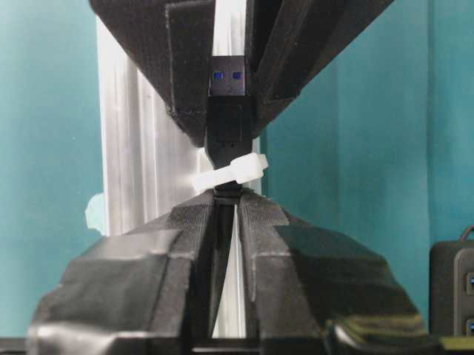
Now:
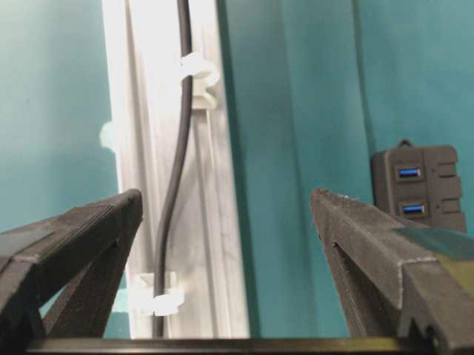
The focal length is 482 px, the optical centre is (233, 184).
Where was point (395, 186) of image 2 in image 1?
[463, 299]
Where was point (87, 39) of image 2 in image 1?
[73, 77]
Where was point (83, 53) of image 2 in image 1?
[66, 97]
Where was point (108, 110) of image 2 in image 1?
[98, 179]
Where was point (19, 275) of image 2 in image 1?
on the gripper
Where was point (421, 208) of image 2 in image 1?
out of view
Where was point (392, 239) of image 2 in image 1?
on the gripper
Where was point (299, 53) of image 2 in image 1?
[354, 109]
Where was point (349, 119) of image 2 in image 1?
[409, 198]
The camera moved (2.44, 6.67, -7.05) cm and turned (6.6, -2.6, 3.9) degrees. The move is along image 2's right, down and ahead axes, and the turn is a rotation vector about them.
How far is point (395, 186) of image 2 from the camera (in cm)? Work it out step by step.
Same point in image 1: (463, 299)
Lens distortion: small
Corrected for the turn = (463, 299) rotated by (-6.6, 2.6, -3.9) degrees = (509, 345)
Shift in y = 345 - 186 = 159 px
Pixels from centre = 345 - 184 = 161 px
Depth = (focal length · move down - pixels from centre · move ahead) / shift = (482 · 6.67 - 161 · (-7.05)) / 159 = (3214.94 - (-1135.05)) / 159 = 4349.99 / 159 = 27.4 cm
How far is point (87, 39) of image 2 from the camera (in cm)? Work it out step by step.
Same point in image 1: (73, 77)
Lens distortion: small
Corrected for the turn = (73, 77) rotated by (-6.6, 2.6, -3.9) degrees = (95, 145)
Shift in y = 145 - 39 = 106 px
Pixels from centre = 145 - 184 = -39 px
Depth = (focal length · move down - pixels from centre · move ahead) / shift = (482 · 6.67 - (-39) · (-7.05)) / 106 = (3214.94 - 274.95) / 106 = 2939.99 / 106 = 27.7 cm
